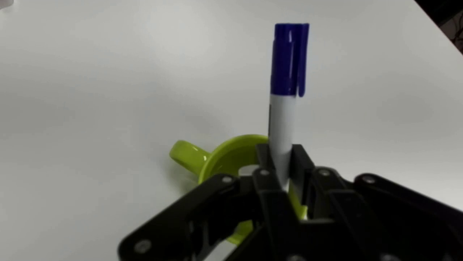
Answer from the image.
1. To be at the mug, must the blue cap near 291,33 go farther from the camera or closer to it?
farther
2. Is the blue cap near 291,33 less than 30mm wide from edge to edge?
yes
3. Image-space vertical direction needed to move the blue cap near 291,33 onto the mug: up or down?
down
